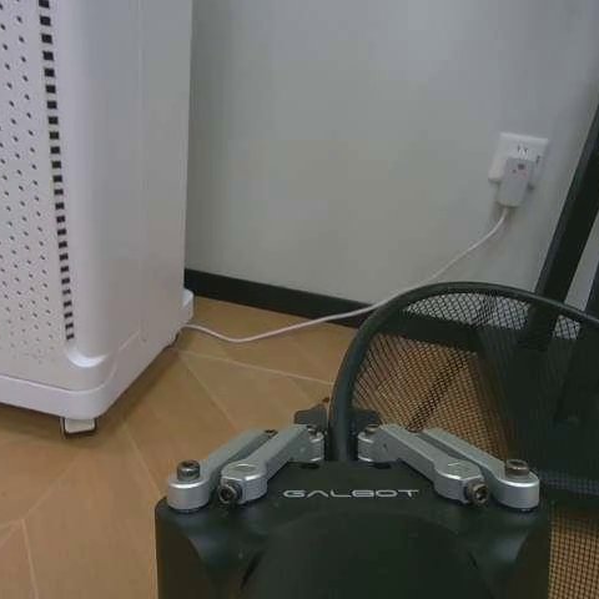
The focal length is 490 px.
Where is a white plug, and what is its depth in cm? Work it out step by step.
Pixel: (514, 184)
Edges: (508, 205), (520, 158)
Apparent size = sqrt((520 - 508)^2 + (205 - 158)^2) = 49 px
Real size: about 8.3 cm
Depth = focal length * real size / apparent size = 490 * 8.3 / 49 = 83.0 cm
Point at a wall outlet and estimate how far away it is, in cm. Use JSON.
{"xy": [512, 146], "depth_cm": 86.5}
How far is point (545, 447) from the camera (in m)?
0.630
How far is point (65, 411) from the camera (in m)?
0.597
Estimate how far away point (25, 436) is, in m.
0.643
